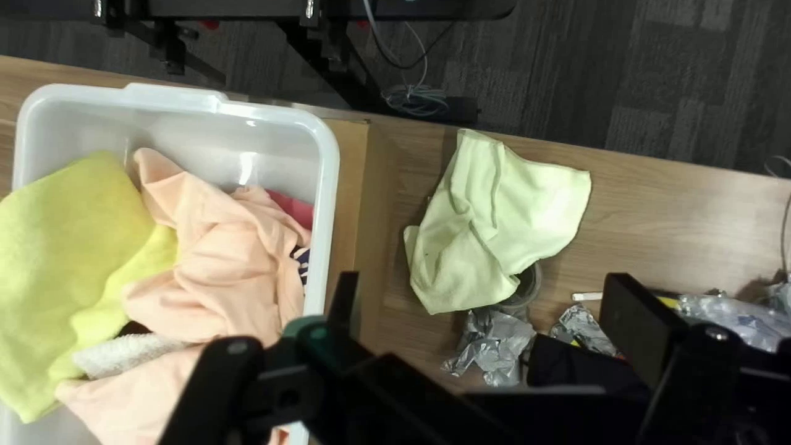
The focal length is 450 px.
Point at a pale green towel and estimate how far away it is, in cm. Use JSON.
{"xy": [500, 211], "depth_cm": 67.0}
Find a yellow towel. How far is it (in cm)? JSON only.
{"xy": [75, 229], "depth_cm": 38.7}
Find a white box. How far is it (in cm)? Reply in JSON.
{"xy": [329, 186], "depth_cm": 33.7}
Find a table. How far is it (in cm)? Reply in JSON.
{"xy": [655, 217], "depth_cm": 65.1}
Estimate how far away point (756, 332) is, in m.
0.562
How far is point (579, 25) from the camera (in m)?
1.347
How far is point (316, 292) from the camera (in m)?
0.343
